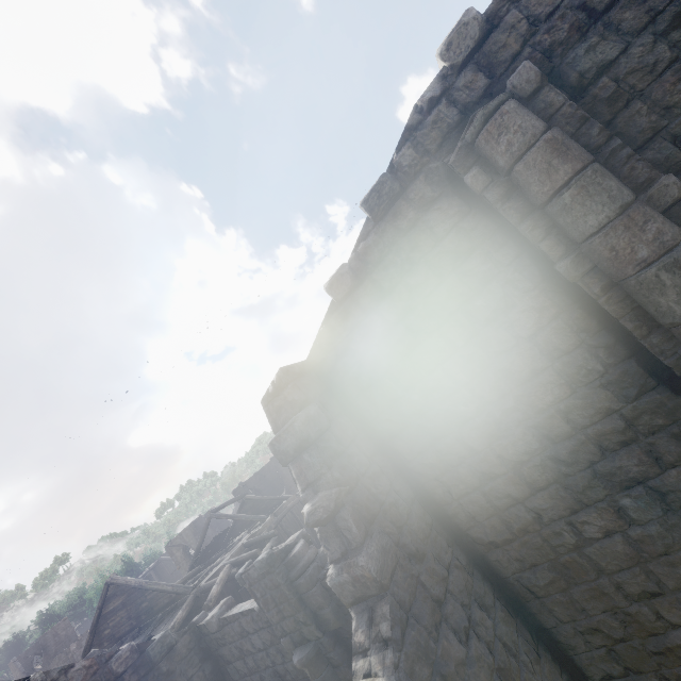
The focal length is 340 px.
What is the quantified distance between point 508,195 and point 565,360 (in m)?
2.37

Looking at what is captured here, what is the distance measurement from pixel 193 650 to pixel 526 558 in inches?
397

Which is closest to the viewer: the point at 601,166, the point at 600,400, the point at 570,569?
the point at 601,166

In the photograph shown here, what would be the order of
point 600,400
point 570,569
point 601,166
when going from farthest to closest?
point 570,569, point 600,400, point 601,166

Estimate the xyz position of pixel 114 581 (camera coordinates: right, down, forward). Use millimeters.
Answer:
(-12617, 13448, 19000)

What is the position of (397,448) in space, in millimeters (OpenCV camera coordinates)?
(1015, 1925, 6070)

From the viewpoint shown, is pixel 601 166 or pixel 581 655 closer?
pixel 601 166

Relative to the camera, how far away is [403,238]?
211 inches

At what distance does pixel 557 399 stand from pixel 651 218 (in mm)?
2462

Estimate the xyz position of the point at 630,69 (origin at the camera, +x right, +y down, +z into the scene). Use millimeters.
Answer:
(3330, -3110, 3910)

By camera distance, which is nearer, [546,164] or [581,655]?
[546,164]

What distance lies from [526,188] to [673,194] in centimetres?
144

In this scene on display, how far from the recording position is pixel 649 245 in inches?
143

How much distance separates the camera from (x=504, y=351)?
16.5 ft

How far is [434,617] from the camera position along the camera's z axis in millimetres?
4418

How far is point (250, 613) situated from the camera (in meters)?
8.85

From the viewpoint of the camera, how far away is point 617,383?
4.49m

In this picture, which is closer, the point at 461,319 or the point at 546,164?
the point at 546,164

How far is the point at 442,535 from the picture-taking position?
223 inches

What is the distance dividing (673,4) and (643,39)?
347mm

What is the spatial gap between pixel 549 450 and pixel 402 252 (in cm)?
368

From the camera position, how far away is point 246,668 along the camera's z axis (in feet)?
30.9

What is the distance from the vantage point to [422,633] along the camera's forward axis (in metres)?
4.14
